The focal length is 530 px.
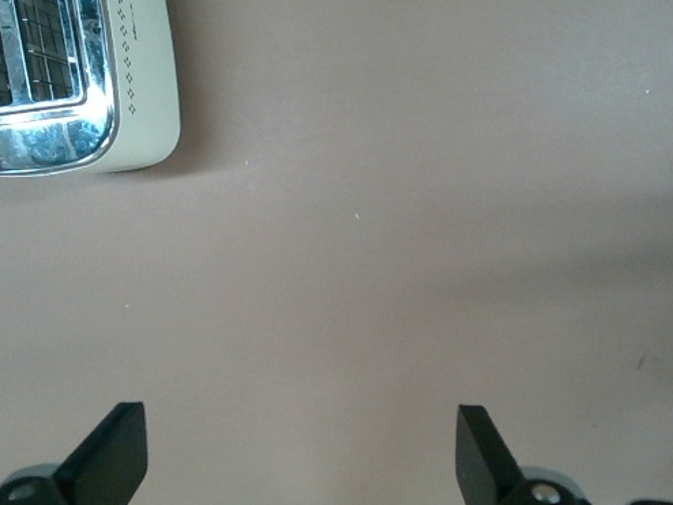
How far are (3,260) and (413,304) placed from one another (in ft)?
1.616

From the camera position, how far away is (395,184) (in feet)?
1.943

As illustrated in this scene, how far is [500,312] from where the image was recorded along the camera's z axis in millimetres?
612

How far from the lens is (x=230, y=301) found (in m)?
0.625

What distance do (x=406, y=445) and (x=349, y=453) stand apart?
2.78 inches

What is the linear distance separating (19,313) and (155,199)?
0.226 meters

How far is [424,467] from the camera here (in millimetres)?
650

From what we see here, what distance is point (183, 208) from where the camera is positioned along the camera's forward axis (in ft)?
1.996

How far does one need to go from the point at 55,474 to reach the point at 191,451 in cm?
58.9

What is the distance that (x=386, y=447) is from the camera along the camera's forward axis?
0.648 m

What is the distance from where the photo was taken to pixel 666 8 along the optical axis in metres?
0.547

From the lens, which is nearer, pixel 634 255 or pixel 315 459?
pixel 634 255

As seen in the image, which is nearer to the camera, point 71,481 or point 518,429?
point 71,481

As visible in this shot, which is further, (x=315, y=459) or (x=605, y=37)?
(x=315, y=459)

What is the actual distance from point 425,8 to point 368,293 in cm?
32.0

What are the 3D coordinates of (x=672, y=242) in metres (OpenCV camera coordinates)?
(0.377, -0.011, 0.590)

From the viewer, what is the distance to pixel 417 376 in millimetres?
630

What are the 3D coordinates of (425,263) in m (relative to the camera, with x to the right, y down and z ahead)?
(0.102, 0.012, 0.606)

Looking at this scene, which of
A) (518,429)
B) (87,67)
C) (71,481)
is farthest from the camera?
(518,429)

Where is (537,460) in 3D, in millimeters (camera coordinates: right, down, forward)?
(243, 252, 642)

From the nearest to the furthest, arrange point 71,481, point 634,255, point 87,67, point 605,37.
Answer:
point 71,481 → point 87,67 → point 605,37 → point 634,255

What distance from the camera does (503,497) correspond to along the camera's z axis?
0.114 metres

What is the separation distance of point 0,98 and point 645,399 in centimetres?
74.3
